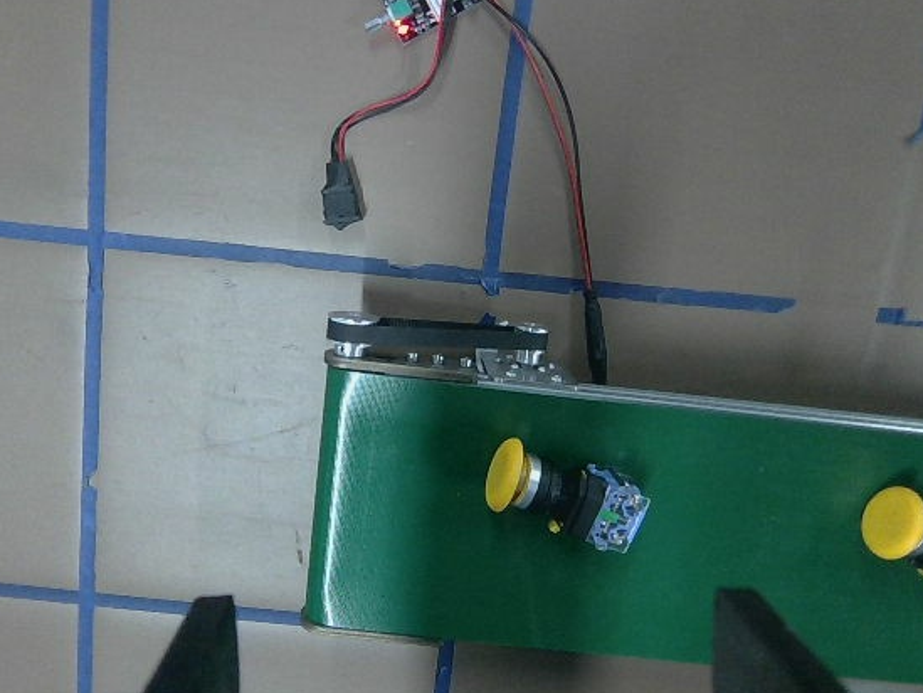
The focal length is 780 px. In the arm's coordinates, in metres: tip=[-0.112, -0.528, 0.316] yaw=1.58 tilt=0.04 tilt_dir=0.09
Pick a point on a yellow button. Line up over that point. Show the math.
Yellow button: at (895, 523)
Spot straight below the gripper: (433, 369)
Offset right in the picture ≈ 0.241 m
Offset up in the picture ≈ -0.087 m
Picture right, in the arm's axes = (cos(yaw), sin(yaw)) = (cos(1.58), sin(1.58)) = (-0.009, 1.000)
Picture up, in the arm's axes = (-sin(yaw), cos(yaw)) = (-1.000, -0.009)
Move = offset right · picture right + offset up · picture up = 0.241 · (-0.009, 1.000) + (-0.087) · (-1.000, -0.009) = (0.085, 0.242) m
Goal = tip + move = (-0.112, -0.528) + (0.085, 0.242) = (-0.027, -0.286) m
Distance to move = √(0.085² + 0.242²) = 0.256 m
Lined up already (within 0.02 m)? 0.256 ≥ 0.02, so no
